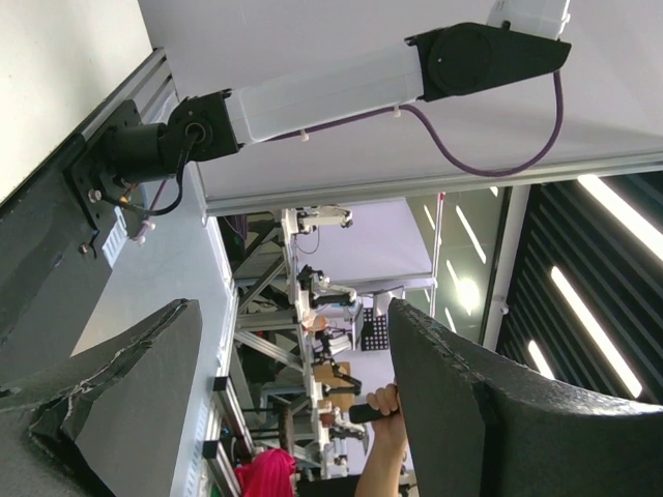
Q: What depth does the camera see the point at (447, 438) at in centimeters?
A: ~9.2 centimeters.
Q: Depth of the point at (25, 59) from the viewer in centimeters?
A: ~34.3 centimeters.
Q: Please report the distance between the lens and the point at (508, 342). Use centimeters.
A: ~496.0 centimeters.
